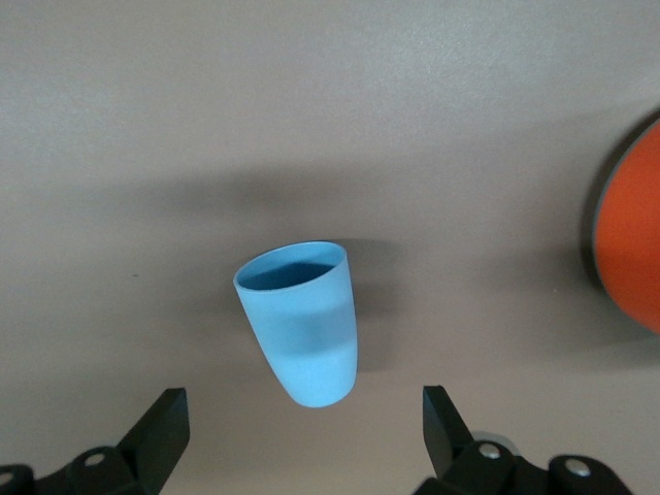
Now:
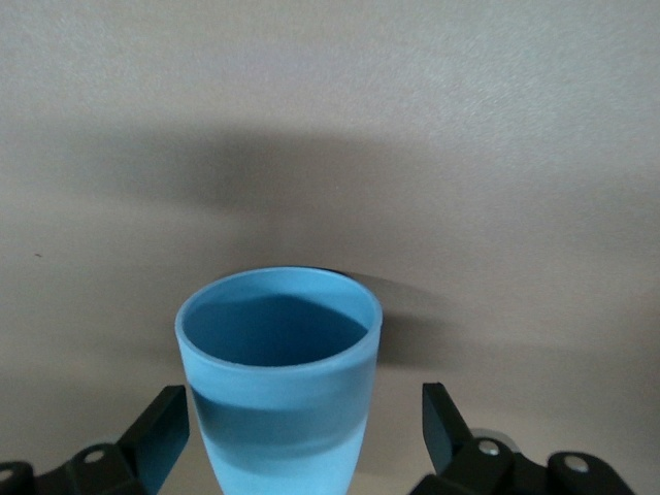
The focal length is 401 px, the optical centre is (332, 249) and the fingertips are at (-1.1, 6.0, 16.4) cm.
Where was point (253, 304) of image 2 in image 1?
[276, 271]
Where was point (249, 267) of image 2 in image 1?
[268, 250]
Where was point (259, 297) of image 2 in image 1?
[278, 266]
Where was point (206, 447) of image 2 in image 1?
[266, 355]
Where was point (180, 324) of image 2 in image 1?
[237, 284]
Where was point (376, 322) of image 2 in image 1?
[343, 257]
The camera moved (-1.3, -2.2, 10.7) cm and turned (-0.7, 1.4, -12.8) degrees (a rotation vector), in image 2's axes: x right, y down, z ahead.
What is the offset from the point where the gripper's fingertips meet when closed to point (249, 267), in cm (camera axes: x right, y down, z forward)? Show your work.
In image 1: (268, 250)
Lens distortion: small
Corrected for the turn = (268, 250) rotated by (0.7, -1.4, 12.8) degrees = (260, 230)
Shift in y = 230 - 267 = -37 px
Pixels from centre = 230 - 249 = -19 px
Depth = (focal length * move down - pixels from centre * move ahead) / shift = (401 * (-2.2) - (-19) * 10.7) / (-37) = (-882.2 - (-203.3)) / (-37) = -678.9 / (-37) = 18.3 cm
Right of the camera = (x - centre x) * depth / focal length = (249 - 332) * 18.3 / 401 = -3.8 cm
Down from the camera = (y - centre y) * depth / focal length = (267 - 249) * 18.3 / 401 = 0.8 cm
Offset = (right, down, depth) - fingertips = (-3.8, 0.8, 18.3) - (-1.1, 6.0, 16.4) = (-2.7, -5.2, 1.9) cm
Is that point where the fingertips would close? no
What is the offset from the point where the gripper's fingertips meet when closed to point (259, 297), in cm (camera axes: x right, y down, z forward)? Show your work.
In image 1: (278, 266)
Lens distortion: small
Corrected for the turn = (278, 266) rotated by (0.7, -1.4, 12.8) degrees = (266, 248)
Shift in y = 248 - 297 = -49 px
Pixels from centre = 248 - 249 = -1 px
Depth = (focal length * move down - pixels from centre * move ahead) / shift = (401 * (-2.2) - (-1) * 10.7) / (-49) = (-882.2 - (-10.7)) / (-49) = -871.5 / (-49) = 17.8 cm
Right of the camera = (x - centre x) * depth / focal length = (259 - 332) * 17.8 / 401 = -3.2 cm
Down from the camera = (y - centre y) * depth / focal length = (297 - 249) * 17.8 / 401 = 2.1 cm
Offset = (right, down, depth) - fingertips = (-3.2, 2.1, 17.8) - (-1.1, 6.0, 16.4) = (-2.1, -3.9, 1.4) cm
Is that point where the fingertips would close? no
